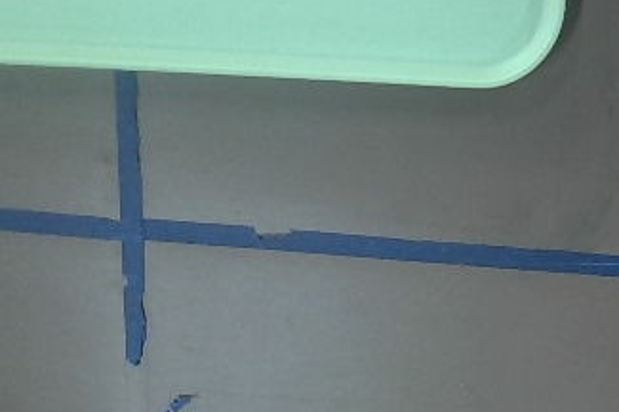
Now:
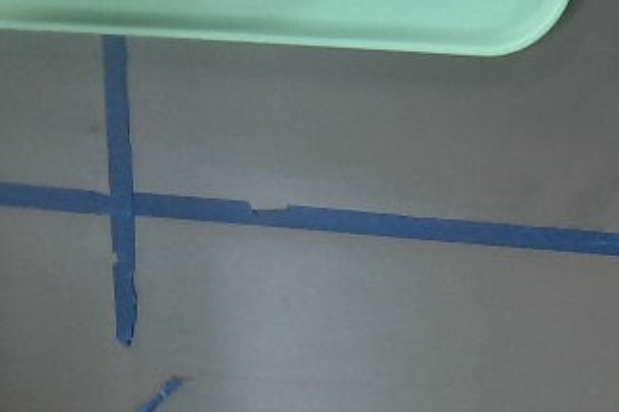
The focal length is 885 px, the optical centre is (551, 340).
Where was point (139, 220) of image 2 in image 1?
[149, 245]
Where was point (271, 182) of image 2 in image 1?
[275, 208]
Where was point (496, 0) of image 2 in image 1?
[489, 35]
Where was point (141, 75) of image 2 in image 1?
[151, 108]
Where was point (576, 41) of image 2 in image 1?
[565, 72]
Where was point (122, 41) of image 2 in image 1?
[134, 77]
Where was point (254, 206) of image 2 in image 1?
[258, 231]
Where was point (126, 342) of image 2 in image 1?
[136, 361]
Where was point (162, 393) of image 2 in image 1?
[170, 410]
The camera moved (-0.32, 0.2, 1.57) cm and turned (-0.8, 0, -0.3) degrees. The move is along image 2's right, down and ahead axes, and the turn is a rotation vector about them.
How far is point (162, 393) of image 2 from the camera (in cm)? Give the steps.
Match in image 1: (170, 410)
Lens distortion: small
Corrected for the turn = (170, 410) rotated by (0.8, 0, 0.3) degrees = (170, 396)
Parallax in x = 170 - 162 = 8 px, too small to triangulate
Estimated depth ≈ 40.0 cm
